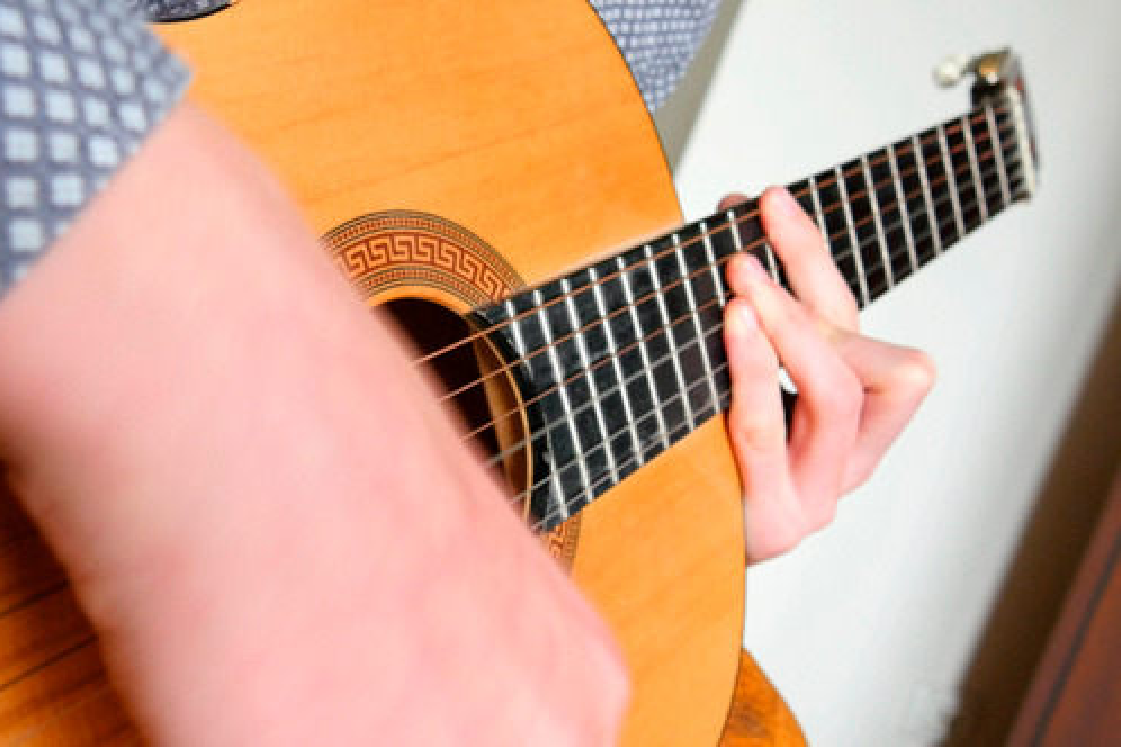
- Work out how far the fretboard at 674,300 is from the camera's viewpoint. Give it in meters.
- The fretboard at 674,300 sits about 0.87 meters away.
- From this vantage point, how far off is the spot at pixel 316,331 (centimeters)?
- Its depth is about 53 centimeters.
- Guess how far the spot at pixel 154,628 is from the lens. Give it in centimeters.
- The spot at pixel 154,628 sits about 52 centimeters away.
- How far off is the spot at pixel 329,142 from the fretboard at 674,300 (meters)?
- About 0.23 meters apart.
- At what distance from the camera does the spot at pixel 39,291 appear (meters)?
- 0.49 meters, roughly.
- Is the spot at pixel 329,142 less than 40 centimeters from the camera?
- no
